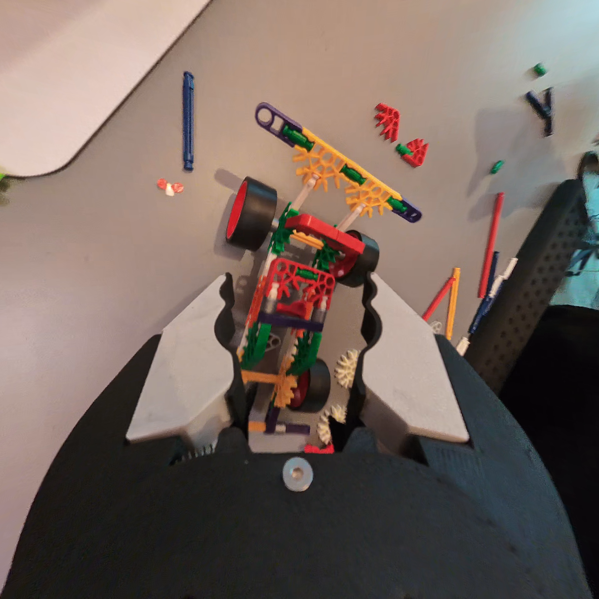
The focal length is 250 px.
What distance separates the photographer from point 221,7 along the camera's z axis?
159 mm

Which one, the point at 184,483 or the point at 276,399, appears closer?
the point at 184,483

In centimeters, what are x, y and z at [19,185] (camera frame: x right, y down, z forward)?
(-14.7, -6.0, 13.2)

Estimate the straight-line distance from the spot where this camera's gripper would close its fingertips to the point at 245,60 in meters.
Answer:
0.151

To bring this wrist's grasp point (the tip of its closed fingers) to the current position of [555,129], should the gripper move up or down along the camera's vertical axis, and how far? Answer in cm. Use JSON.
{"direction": "up", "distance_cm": 21.8}

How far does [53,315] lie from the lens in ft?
0.479

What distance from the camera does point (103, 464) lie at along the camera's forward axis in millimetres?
54

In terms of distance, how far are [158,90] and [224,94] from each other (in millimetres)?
40

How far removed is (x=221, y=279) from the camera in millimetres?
121

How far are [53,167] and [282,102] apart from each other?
14.8 centimetres

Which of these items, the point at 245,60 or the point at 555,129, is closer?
the point at 245,60

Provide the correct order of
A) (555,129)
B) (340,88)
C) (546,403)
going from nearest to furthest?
1. (340,88)
2. (546,403)
3. (555,129)

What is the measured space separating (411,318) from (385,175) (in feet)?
0.614

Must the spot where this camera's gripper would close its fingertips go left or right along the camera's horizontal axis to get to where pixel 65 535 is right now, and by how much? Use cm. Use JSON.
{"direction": "left", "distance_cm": 4.2}

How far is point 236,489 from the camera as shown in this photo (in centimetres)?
4.7

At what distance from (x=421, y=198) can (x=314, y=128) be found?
131 mm

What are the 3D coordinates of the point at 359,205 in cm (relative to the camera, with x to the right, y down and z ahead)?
(3.8, -6.1, 16.2)

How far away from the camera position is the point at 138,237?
6.23 inches

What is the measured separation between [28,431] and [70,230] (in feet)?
0.398

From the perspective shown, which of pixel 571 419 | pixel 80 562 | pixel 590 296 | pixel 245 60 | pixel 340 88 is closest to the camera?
pixel 80 562

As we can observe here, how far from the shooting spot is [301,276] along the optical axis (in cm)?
15.5

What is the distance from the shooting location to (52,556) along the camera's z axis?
1.67 inches

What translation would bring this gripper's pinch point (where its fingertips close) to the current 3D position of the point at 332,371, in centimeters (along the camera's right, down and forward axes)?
(3.2, 8.5, 9.1)

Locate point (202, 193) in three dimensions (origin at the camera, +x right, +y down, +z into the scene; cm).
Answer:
(-6.5, -7.2, 17.0)

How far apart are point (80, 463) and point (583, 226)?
59.5cm

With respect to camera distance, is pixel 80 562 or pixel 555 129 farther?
pixel 555 129

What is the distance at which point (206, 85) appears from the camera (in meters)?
0.162
